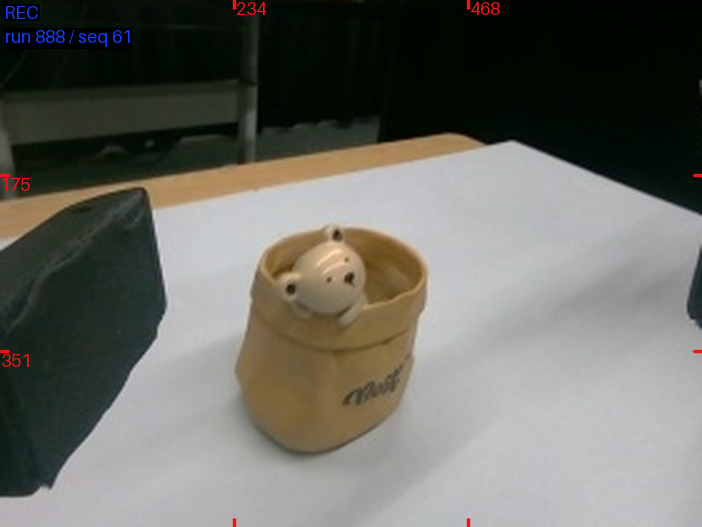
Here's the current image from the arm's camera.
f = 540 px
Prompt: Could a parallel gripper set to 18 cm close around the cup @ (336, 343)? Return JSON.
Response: {"answer": true}

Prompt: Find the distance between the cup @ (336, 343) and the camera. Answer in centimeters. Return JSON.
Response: {"answer_cm": 21.9}

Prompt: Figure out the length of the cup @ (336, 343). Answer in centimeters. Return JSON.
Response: {"answer_cm": 10.8}

